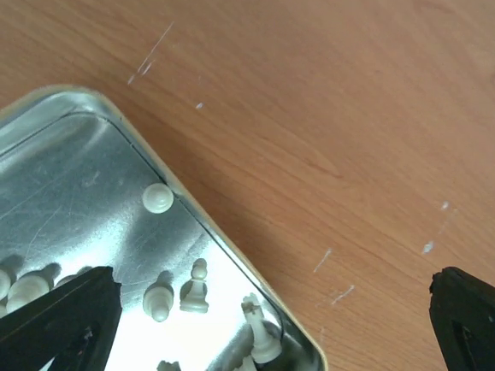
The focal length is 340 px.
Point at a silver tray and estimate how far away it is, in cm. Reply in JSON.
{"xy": [79, 167], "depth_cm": 17.0}
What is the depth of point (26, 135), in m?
0.16
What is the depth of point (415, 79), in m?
0.27
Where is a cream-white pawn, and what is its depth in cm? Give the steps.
Pixel: (192, 303)
Opposite edges: (194, 262), (194, 312)
Size in the image = 312 − 262 = 50 px
Actual size ≈ 2.8 cm
Distance = focal length × actual size / size in the image = 340 × 2.8 / 50 = 19.0 cm
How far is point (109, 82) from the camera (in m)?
0.18
